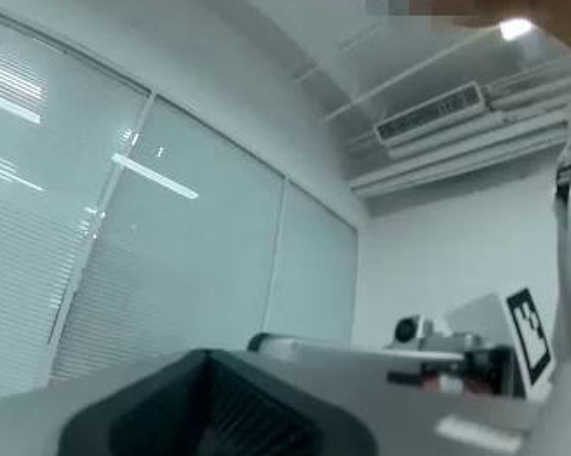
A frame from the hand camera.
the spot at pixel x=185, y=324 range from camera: 119cm
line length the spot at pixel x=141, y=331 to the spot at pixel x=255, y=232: 89cm
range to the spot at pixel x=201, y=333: 125cm
